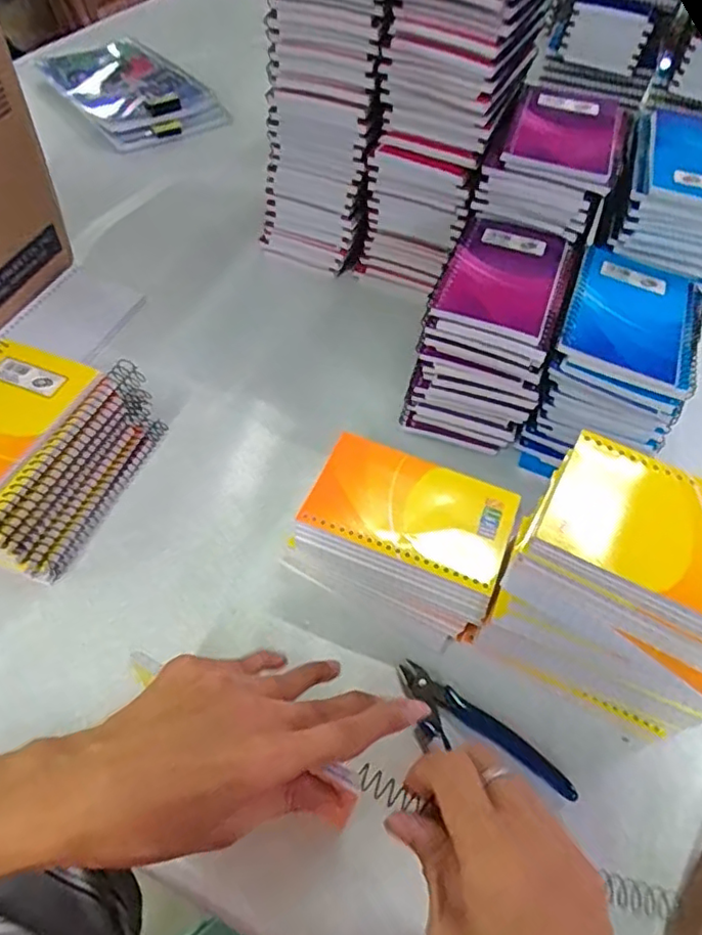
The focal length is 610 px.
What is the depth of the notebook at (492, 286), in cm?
47.3
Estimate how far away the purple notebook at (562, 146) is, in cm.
49.8
